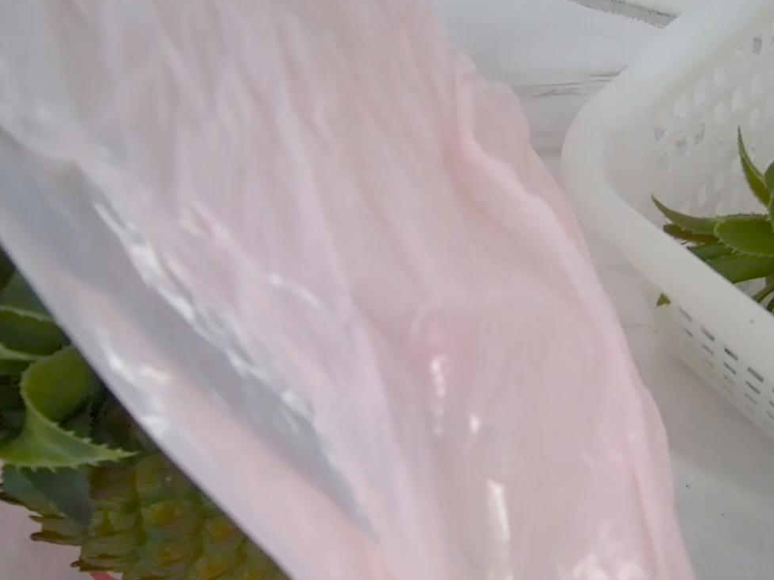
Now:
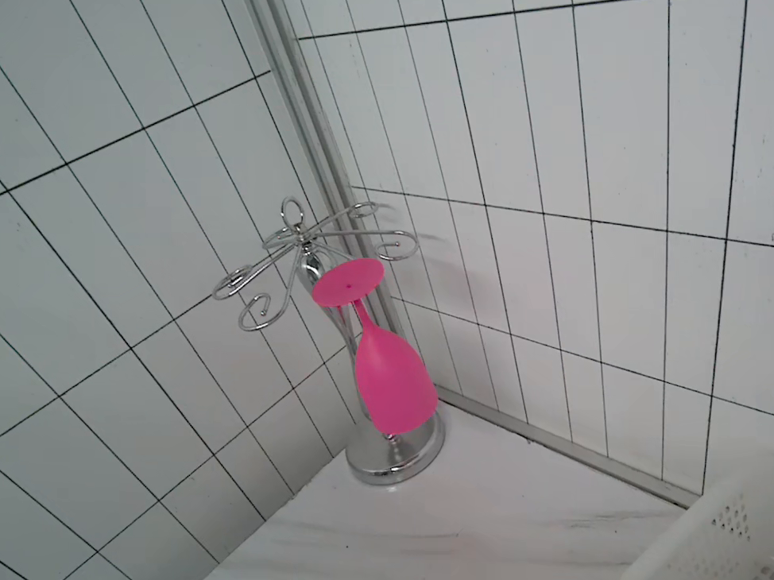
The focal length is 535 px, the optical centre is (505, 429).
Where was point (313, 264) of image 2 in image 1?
out of view
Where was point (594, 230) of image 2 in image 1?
out of view
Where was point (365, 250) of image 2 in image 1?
out of view
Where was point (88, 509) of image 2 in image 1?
out of view
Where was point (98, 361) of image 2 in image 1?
out of view
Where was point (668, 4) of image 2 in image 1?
out of view
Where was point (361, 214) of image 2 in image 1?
out of view
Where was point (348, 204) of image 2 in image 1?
out of view
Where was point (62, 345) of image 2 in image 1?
out of view
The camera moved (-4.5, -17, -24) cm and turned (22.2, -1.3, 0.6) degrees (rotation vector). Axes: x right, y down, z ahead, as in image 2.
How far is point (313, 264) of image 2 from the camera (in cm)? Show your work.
Match in image 1: out of view, so can't triangulate
Depth ≈ 61.0 cm
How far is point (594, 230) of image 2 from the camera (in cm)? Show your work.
Match in image 1: out of view, so can't triangulate
Depth ≈ 51.8 cm
